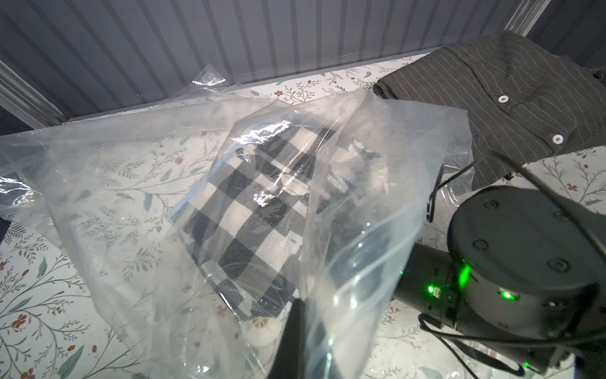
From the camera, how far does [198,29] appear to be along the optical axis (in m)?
0.428

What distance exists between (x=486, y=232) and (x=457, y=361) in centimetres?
21.2

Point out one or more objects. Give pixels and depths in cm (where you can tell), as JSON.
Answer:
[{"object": "clear crinkly vacuum bag", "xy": [131, 196]}, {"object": "black-and-white checked shirt", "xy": [242, 210], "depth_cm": 27.7}]

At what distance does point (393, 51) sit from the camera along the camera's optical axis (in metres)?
0.554

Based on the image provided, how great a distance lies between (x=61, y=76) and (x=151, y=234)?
1.336 feet

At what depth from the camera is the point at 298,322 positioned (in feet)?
0.254

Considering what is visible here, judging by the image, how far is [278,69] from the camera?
526 millimetres

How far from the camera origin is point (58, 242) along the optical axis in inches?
13.41

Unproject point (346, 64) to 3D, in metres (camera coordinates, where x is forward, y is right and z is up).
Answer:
(0.552, 0.114, 0.301)

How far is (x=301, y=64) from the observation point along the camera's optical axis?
0.529 m

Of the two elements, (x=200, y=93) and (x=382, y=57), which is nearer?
(x=200, y=93)

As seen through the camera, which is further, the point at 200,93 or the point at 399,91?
the point at 200,93

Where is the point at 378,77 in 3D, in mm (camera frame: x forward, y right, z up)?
(503, 181, 247)

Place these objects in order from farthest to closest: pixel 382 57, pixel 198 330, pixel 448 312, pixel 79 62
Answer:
pixel 382 57 > pixel 79 62 > pixel 198 330 > pixel 448 312

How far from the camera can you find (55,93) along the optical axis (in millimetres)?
466

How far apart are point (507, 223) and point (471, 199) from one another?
24mm

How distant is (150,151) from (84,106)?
0.831 feet

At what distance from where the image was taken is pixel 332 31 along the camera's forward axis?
1.583ft
